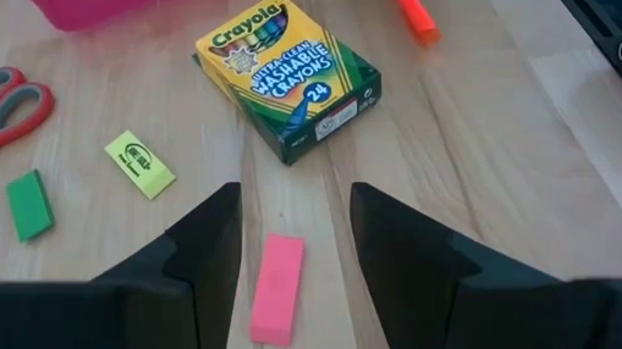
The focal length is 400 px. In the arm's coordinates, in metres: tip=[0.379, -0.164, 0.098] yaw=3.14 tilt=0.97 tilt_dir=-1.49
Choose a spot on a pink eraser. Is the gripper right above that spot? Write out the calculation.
Pink eraser: at (274, 298)
Going straight down, the gripper lands at: (308, 292)
Error right in the picture ≈ -0.016 m
Error up in the picture ≈ -0.003 m
Picture right, in the arm's axes = (cos(yaw), sin(yaw)) = (cos(3.14), sin(3.14)) = (-1.000, 0.002)
Picture up, in the arm's axes = (-sin(yaw), cos(yaw)) = (-0.002, -1.000)
Move = error right × picture right + error up × picture up = -0.016 × (-1.000, 0.002) + (-0.003) × (-0.002, -1.000) = (0.016, 0.003) m
Goal = tip + move = (0.379, -0.164) + (0.016, 0.003) = (0.395, -0.161) m
Distance to move = √(0.016² + 0.003²) = 0.016 m
Lined up (within 0.02 m)? 0.016 < 0.02, so yes
